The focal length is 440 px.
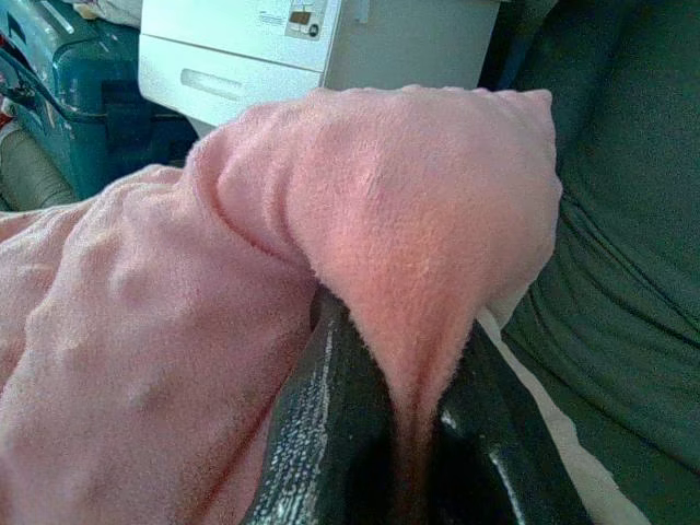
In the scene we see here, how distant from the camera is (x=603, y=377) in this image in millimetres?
587

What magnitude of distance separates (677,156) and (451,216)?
0.613 meters

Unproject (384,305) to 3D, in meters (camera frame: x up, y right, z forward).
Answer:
(-0.007, 0.004, 0.066)

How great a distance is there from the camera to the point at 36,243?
13.4 centimetres

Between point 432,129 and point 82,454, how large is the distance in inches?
3.52

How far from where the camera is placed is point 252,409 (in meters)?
0.092

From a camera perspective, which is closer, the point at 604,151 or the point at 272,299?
the point at 272,299

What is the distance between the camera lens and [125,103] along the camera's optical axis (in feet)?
2.279

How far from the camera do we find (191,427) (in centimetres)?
8.8

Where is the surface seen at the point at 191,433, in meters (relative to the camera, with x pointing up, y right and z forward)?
(-0.034, -0.032, 0.087)

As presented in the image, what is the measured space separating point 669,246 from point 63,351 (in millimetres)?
629

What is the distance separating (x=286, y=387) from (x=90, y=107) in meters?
0.769

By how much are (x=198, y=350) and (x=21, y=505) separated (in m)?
0.042

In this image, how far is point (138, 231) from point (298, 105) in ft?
0.166

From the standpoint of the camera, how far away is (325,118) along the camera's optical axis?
0.294 feet

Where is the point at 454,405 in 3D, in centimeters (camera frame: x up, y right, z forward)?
(-1.9, 1.3, 6.0)

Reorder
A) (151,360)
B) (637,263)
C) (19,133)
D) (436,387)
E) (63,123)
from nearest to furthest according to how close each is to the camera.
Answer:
(436,387) → (151,360) → (637,263) → (63,123) → (19,133)

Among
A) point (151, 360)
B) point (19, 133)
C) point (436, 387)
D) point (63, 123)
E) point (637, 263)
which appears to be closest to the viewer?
point (436, 387)

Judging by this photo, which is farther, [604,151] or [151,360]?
[604,151]

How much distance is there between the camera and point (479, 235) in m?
0.068

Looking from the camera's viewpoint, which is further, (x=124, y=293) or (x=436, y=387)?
(x=124, y=293)

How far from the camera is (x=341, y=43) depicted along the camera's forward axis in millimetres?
445

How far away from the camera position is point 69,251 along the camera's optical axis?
11.9 centimetres
